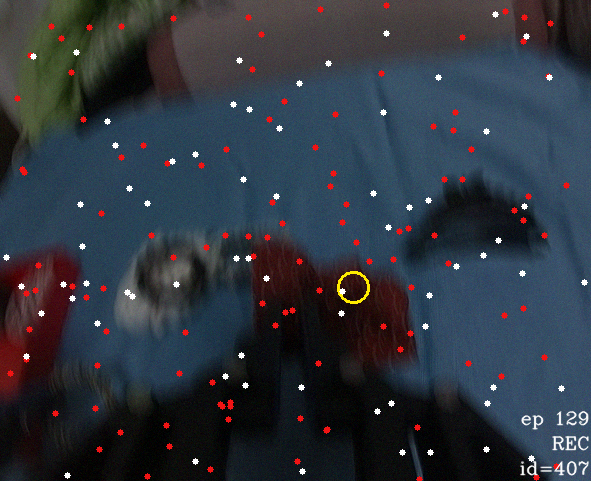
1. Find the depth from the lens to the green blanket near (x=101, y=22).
18.0 in
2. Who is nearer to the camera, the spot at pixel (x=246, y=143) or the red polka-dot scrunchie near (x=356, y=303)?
the red polka-dot scrunchie near (x=356, y=303)
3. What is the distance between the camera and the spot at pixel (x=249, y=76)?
19.0 in
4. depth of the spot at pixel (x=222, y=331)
8.2 in
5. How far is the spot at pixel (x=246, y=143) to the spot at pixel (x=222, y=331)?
9.1 in
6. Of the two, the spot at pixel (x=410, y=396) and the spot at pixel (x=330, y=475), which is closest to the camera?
the spot at pixel (x=410, y=396)
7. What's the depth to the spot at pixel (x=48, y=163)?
20.0 in
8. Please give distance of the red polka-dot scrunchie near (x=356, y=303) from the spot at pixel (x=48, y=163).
28.1 in
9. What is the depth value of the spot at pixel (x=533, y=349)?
5.5 in
